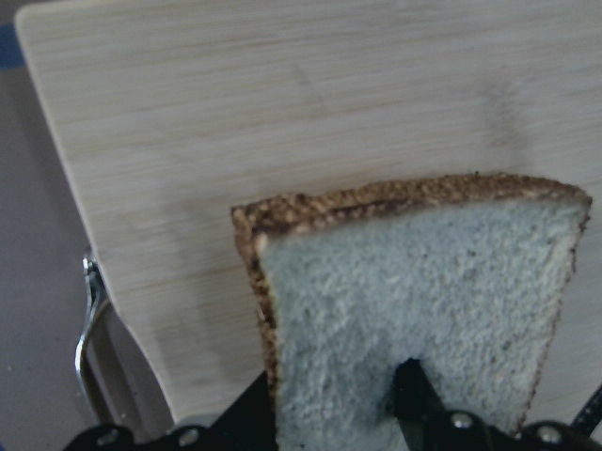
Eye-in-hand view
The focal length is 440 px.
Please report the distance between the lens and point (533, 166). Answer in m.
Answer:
0.139 meters
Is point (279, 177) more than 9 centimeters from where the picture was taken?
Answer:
yep
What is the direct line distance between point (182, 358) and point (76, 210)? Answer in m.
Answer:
0.053 meters
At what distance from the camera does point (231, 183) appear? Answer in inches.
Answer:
4.6 inches
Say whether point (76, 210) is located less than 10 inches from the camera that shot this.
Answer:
yep
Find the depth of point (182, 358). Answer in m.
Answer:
0.133 meters
